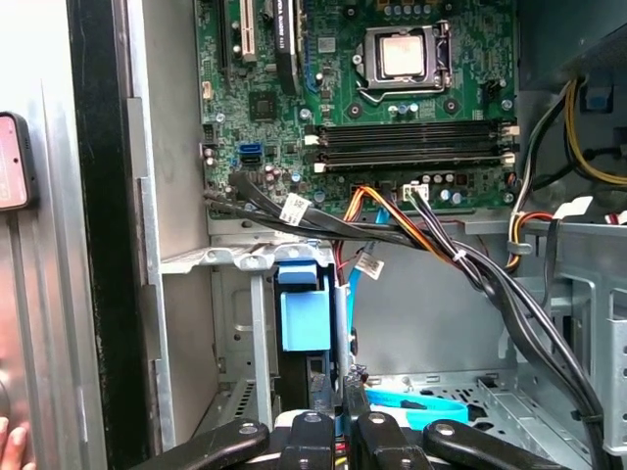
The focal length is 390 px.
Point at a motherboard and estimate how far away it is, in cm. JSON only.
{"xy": [331, 97], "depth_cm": 30.1}
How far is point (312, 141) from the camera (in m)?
0.28
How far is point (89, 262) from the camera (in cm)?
15.3
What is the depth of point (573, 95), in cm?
28.1
